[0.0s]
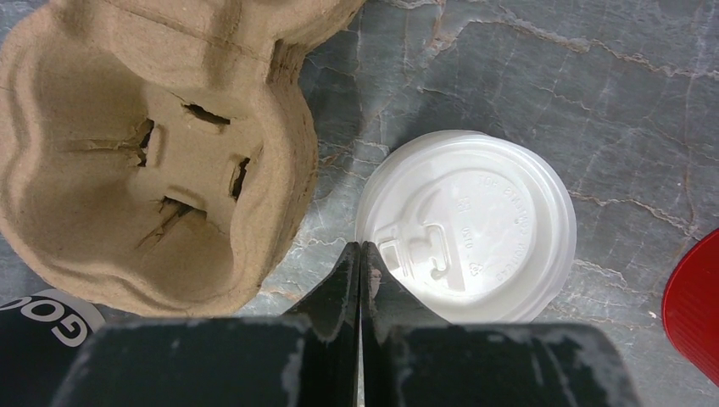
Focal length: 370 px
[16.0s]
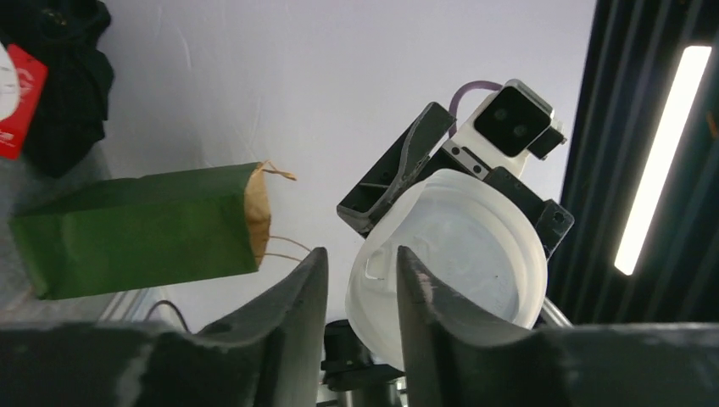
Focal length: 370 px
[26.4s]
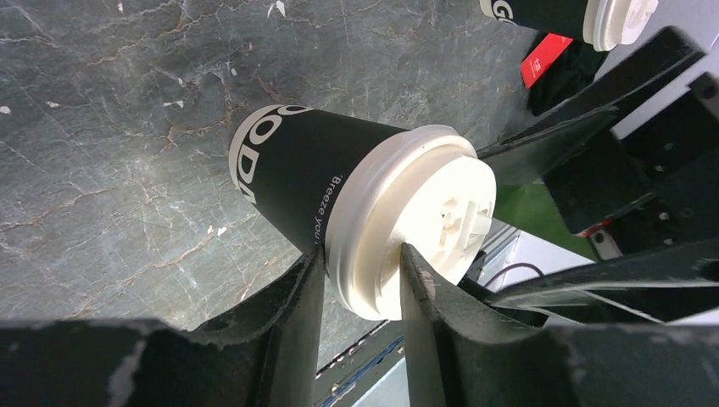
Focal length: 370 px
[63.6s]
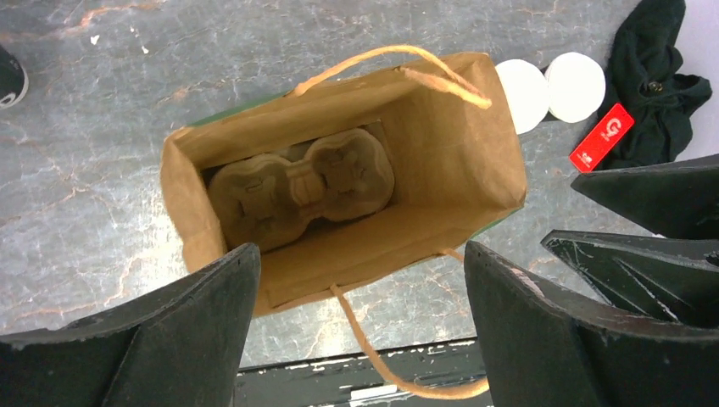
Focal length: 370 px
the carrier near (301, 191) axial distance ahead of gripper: 204 millimeters.
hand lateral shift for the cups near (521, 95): Right 194 millimeters.
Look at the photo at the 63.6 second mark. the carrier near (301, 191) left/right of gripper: Left.
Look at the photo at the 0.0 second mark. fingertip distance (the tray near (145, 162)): 109 millimeters.
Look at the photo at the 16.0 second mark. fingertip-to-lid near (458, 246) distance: 51 millimeters.
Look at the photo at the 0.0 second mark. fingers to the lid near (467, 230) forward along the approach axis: 9 millimeters.
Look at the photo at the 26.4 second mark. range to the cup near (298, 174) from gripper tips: 42 millimeters.
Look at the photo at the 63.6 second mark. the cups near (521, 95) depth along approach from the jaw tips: 303 millimeters.
